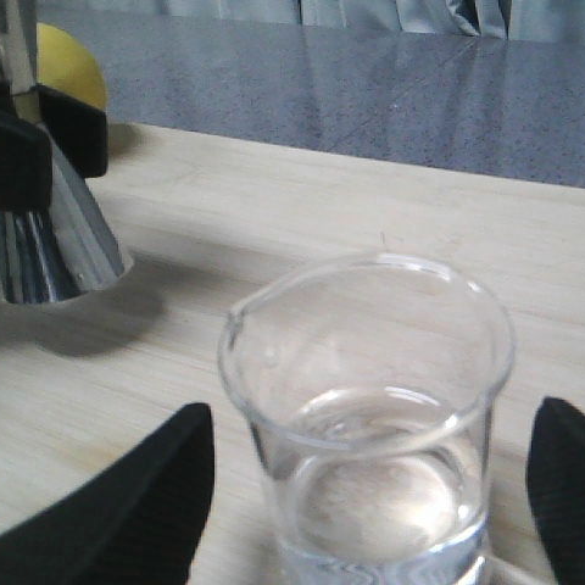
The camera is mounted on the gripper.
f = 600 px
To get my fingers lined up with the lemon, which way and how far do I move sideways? Left: 152mm
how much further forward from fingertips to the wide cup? 21mm
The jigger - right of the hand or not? No
